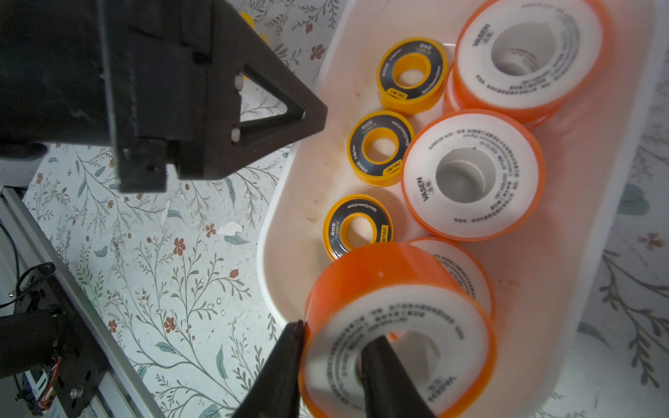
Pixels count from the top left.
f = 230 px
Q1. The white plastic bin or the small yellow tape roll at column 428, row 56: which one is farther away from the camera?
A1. The small yellow tape roll

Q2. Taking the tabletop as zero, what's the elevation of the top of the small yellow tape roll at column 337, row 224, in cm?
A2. 2.3 centimetres

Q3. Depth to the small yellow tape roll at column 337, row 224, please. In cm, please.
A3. 18.6 centimetres

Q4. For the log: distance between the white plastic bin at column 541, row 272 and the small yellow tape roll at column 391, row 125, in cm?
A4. 12.9 centimetres

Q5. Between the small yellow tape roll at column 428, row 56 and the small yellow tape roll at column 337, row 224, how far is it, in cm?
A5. 14.4 centimetres

